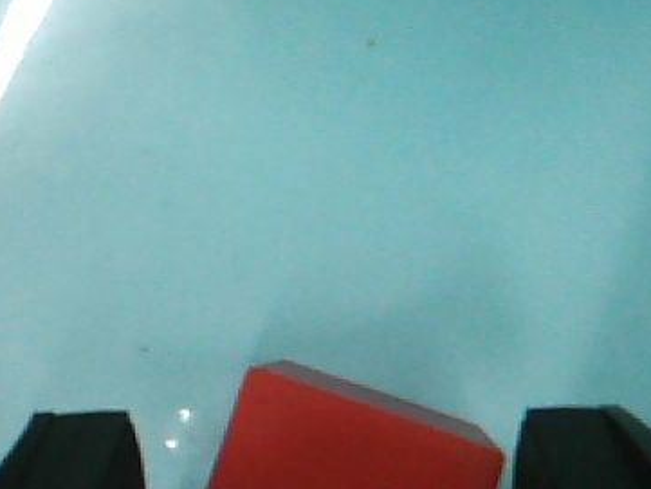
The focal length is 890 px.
[request] Which is at a greater distance from the camera, the surface at [105, 412] or the surface at [2, 24]?
[reply] The surface at [2, 24].
[request] how far apart the surface at [388, 105] and the surface at [105, 412]
[reply] 7.6 centimetres.
[request] Where along the depth axis is the surface at [547, 267], counting from the camera?
[reply] 15.2 centimetres.
[request] Please report the distance between the lens and the surface at [388, 105].
[reply] 15.7 centimetres.
[request] Let me know the depth of the surface at [305, 80].
[reply] 15.8 centimetres.
